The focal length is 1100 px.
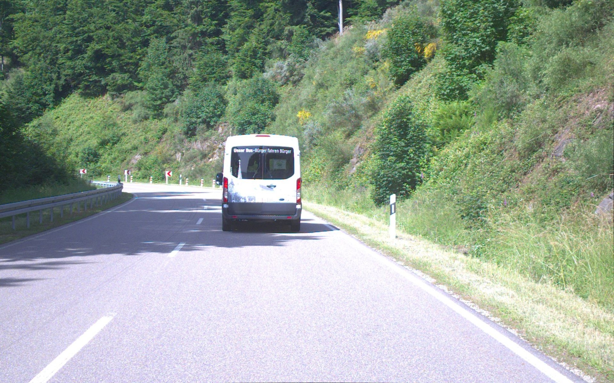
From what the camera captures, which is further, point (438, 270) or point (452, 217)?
point (452, 217)

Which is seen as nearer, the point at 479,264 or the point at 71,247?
the point at 479,264

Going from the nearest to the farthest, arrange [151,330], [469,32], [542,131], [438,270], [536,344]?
[536,344] → [151,330] → [438,270] → [542,131] → [469,32]

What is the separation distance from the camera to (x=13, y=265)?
18.1m

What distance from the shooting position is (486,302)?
42.5 feet

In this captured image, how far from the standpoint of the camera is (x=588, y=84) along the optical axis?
29440 millimetres

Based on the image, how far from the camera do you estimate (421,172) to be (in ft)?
128

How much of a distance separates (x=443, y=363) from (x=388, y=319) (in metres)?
2.63

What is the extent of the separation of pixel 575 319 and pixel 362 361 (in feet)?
11.0

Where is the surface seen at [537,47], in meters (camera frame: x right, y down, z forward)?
(7.86, -4.73, 37.01)

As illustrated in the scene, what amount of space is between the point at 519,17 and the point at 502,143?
49.8 feet

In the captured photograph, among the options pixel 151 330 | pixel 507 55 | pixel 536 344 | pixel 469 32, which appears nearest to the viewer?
pixel 536 344

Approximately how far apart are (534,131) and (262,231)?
7.69 metres

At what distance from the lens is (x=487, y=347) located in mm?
9767

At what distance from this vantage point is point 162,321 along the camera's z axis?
446 inches

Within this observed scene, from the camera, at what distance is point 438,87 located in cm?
5595

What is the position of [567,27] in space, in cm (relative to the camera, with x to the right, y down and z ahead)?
(866, -525, 3620)

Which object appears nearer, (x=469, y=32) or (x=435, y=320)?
(x=435, y=320)

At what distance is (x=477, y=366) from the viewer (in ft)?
28.8

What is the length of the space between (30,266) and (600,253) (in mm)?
8908

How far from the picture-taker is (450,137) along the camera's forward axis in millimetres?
43863

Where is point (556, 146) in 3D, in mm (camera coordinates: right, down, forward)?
(6503, -1070, 28326)

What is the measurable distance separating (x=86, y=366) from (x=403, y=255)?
39.9ft
